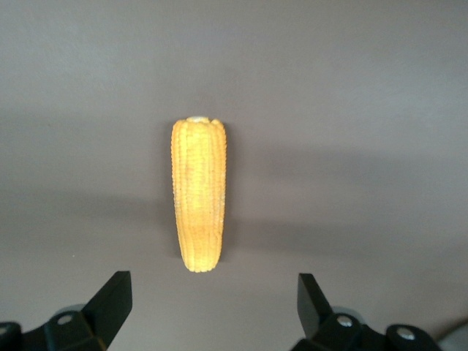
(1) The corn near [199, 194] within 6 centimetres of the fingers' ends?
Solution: no
